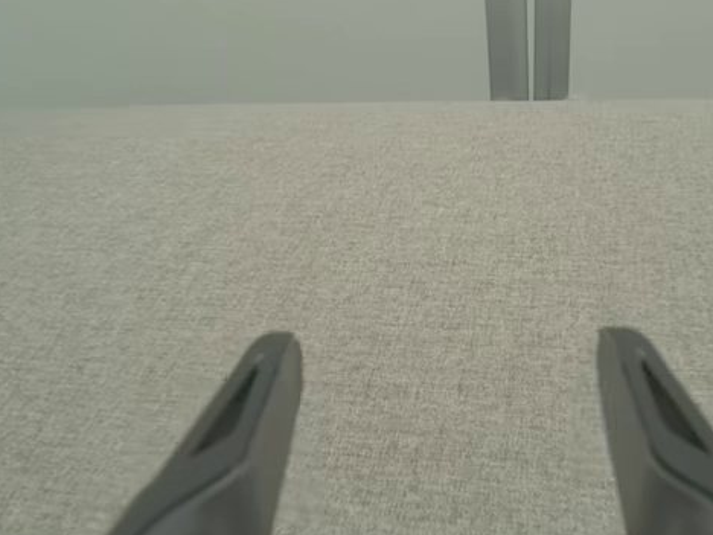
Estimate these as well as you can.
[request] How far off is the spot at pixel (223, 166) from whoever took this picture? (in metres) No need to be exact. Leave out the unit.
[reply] 0.37
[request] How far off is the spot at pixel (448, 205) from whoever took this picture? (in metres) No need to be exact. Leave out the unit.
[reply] 0.31
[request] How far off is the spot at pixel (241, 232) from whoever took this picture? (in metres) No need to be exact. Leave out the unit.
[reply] 0.31
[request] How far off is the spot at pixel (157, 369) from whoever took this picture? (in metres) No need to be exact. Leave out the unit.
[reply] 0.25
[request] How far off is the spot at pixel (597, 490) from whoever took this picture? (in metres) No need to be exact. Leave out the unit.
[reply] 0.19
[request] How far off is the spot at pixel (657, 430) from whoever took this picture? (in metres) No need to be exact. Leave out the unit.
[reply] 0.09
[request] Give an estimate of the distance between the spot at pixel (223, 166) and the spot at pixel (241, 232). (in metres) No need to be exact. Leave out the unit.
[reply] 0.07
